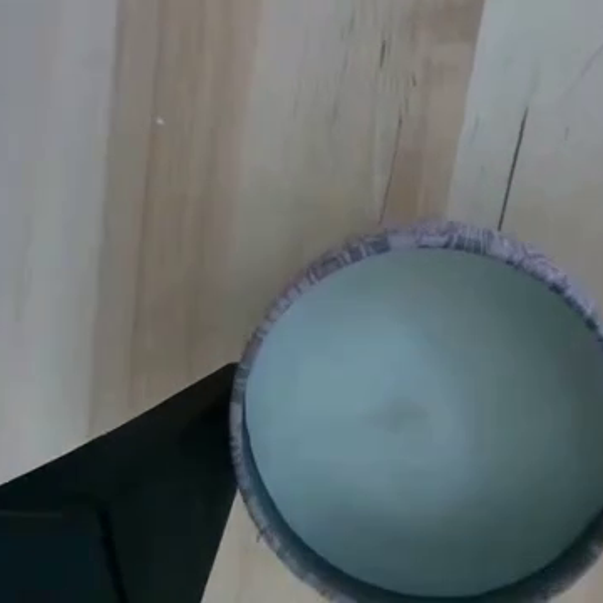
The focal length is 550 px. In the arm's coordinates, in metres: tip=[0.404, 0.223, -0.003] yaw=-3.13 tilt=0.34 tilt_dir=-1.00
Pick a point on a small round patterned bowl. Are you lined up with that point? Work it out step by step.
Small round patterned bowl: pixel (432, 417)
Where the gripper would land: (434, 394)
Error right in the picture ≈ 0.001 m
Error up in the picture ≈ 0.000 m
Picture right, in the arm's axes = (cos(yaw), sin(yaw)) = (cos(-3.13), sin(-3.13)) = (-1.000, -0.012)
Picture up, in the arm's axes = (-sin(yaw), cos(yaw)) = (0.012, -1.000)
Move = error right * picture right + error up * picture up = 0.001 * (-1.000, -0.012) + 0.000 * (0.012, -1.000) = (-0.001, 0.000) m
New position = tip + move = (0.404, 0.223) + (-0.001, 0.000) = (0.403, 0.223) m
Distance to move = sqrt((-0.001)^2 + 0.000^2) = 0.001 m
Lined up (within 0.02 m)? 0.001 < 0.02, so yes
